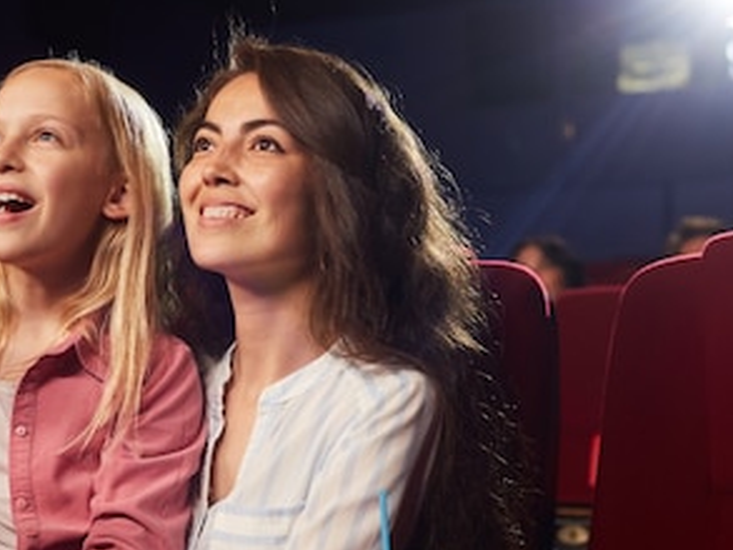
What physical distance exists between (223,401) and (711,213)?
5.40 metres

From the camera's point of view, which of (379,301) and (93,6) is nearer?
(379,301)

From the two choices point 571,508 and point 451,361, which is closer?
point 451,361

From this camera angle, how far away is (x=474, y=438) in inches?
47.0

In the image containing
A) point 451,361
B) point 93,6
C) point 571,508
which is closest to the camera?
point 451,361

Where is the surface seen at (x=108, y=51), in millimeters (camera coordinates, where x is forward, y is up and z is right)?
(5857, 995, -1146)

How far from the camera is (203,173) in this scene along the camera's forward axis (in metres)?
1.22

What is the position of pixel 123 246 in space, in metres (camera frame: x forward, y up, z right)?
(1.31, 0.03, -0.24)

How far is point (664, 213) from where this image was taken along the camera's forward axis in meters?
6.44

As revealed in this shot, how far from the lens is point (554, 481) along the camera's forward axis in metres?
1.25

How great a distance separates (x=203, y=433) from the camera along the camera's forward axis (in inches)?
47.7

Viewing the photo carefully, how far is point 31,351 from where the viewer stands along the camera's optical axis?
1.29 m

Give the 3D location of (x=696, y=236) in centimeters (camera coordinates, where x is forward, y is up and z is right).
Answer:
(383, 11, 95)

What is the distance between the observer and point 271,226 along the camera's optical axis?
3.91 ft

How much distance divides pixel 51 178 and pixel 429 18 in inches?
230

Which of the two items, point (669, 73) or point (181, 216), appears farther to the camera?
point (669, 73)

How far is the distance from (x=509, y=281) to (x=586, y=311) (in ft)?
3.92

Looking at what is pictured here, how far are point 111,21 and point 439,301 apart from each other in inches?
192

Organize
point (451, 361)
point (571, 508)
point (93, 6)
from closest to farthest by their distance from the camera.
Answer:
point (451, 361) < point (571, 508) < point (93, 6)

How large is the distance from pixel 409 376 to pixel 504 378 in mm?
167

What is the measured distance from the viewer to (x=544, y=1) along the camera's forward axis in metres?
6.72

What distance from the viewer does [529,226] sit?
6634 millimetres

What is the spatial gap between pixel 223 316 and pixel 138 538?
1.07 feet
